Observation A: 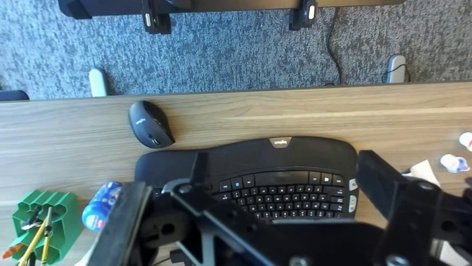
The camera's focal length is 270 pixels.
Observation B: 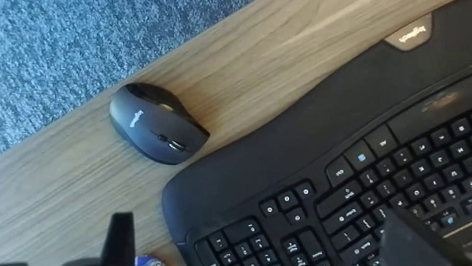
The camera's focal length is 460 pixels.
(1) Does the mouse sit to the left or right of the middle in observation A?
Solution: left
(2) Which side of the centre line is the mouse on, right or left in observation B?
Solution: left
